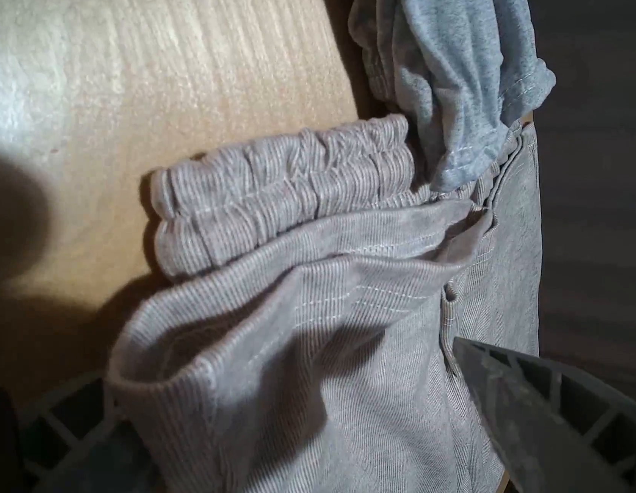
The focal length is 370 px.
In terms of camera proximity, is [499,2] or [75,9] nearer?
[75,9]

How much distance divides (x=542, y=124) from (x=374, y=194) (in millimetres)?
898

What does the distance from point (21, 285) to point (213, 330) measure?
0.046 metres

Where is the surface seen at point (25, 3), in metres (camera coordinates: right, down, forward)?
(-0.068, -0.055, 0.070)

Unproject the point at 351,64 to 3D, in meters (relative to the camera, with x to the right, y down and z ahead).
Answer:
(0.014, -0.077, 0.151)

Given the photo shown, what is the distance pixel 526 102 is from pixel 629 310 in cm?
104.5

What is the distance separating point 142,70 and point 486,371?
11.9cm

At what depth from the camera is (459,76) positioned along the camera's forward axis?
0.133 metres

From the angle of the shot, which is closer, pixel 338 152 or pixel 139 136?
pixel 139 136

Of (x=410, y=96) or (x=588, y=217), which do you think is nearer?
(x=410, y=96)

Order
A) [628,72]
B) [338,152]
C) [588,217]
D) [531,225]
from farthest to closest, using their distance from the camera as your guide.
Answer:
1. [588,217]
2. [628,72]
3. [531,225]
4. [338,152]

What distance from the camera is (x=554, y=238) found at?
36.42 inches

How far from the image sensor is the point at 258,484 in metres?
0.111

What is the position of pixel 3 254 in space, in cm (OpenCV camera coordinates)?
(-7.2, 0.2, 7.6)

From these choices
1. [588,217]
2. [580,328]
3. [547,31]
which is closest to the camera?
[547,31]

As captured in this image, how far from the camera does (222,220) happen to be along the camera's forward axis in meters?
0.094

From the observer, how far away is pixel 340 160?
11.8 centimetres

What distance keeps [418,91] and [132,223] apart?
0.355 feet

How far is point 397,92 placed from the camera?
143 mm

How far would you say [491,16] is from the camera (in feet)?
0.493

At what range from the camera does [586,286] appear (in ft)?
3.036

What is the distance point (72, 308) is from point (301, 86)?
103 millimetres

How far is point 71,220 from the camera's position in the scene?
0.087 metres
